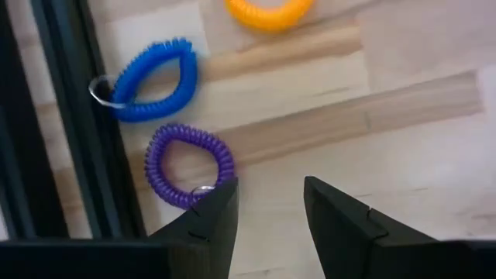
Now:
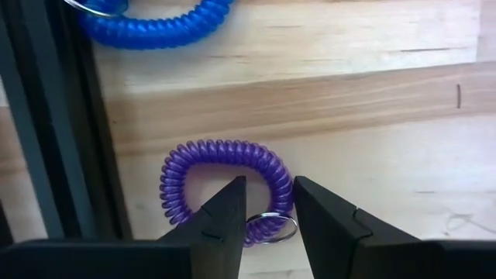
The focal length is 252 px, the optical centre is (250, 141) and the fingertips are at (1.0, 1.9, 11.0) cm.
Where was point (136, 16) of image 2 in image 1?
[141, 101]
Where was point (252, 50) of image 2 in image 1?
[215, 111]
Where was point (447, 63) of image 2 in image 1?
[352, 98]
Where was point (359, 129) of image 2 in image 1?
[296, 153]
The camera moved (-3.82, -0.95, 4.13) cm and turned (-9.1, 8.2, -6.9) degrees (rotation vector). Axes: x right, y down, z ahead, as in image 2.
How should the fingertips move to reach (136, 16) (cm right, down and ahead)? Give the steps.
Match in image 1: (141, 101)
Lens distortion: small
Without the rotation = (141, 101) rotated by (9.1, -8.2, 6.9) degrees = (98, 37)
Parallax in x = 98 − 136 = -38 px
Pixels from centre = 98 − 250 = -152 px
Depth = (focal length × move right − pixels from centre × move ahead) / parallax = (252 × (-3.82) − (-152) × 4.13) / (-38) = (-962.64 − (-627.76)) / (-38) = -334.88 / (-38) = 8.8 cm
Right of the camera = (x − centre x) × depth / focal length = (136 − 250) × 8.8 / 252 = -4.0 cm
Down from the camera = (y − centre y) × depth / focal length = (16 − 141) × 8.8 / 252 = -4.4 cm
Offset = (right, down, depth) − fingertips = (-4.0, -4.4, 8.8) − (1.0, 1.9, 11.0) = (-5.0, -6.3, -2.2) cm
Between the fingers? no
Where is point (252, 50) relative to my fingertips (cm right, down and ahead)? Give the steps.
Match in image 1: (215, 111)
Lens distortion: small
Without the rotation = (215, 111) rotated by (9.1, -8.2, 6.9) degrees = (182, 61)
Parallax in x = 182 − 252 = -70 px
Pixels from centre = 182 − 250 = -68 px
Depth = (focal length × move right − pixels from centre × move ahead) / parallax = (252 × (-3.82) − (-68) × 4.13) / (-70) = (-962.64 − (-280.84)) / (-70) = -681.8 / (-70) = 9.7 cm
Right of the camera = (x − centre x) × depth / focal length = (252 − 250) × 9.7 / 252 = 0.1 cm
Down from the camera = (y − centre y) × depth / focal length = (50 − 141) × 9.7 / 252 = -3.5 cm
Offset = (right, down, depth) − fingertips = (0.1, -3.5, 9.7) − (1.0, 1.9, 11.0) = (-0.9, -5.4, -1.3) cm
Between the fingers? no
